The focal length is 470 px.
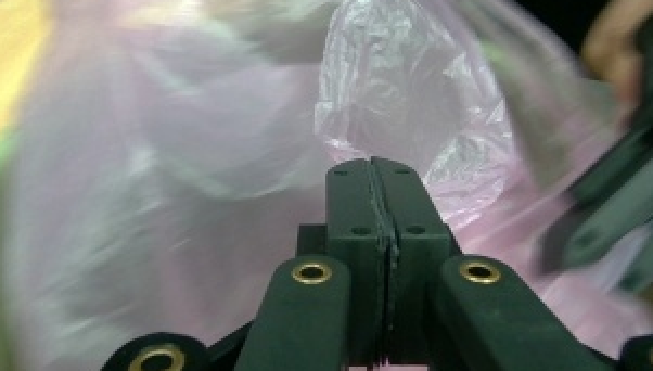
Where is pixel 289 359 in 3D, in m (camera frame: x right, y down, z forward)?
(-0.004, 0.021, 0.057)

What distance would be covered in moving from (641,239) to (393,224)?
0.222 ft

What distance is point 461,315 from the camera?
65 mm

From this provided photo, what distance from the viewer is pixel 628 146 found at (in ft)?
0.37

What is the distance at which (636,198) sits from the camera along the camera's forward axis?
109mm

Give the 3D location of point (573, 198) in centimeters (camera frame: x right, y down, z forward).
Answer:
(6.2, 0.3, 11.8)

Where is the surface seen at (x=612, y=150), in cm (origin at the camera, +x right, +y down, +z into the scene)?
(7.0, -0.8, 11.4)

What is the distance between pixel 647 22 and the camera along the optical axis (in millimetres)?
113

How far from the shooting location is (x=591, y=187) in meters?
0.11

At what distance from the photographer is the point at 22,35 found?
45.0 cm

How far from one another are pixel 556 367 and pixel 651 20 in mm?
99

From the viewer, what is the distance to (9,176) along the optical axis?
0.14 metres

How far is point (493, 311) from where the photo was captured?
6.4 centimetres

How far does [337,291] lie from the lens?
69mm
